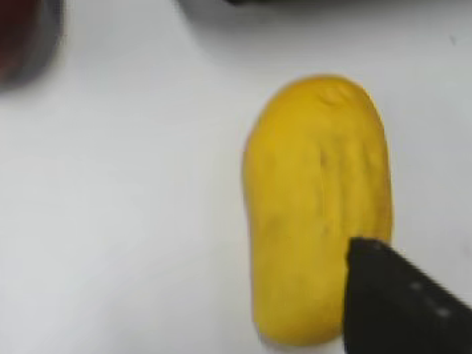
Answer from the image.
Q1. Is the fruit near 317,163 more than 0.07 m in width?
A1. nope

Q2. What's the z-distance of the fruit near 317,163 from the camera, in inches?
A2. 10.4 in

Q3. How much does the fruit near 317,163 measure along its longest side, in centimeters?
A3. 10.9 cm

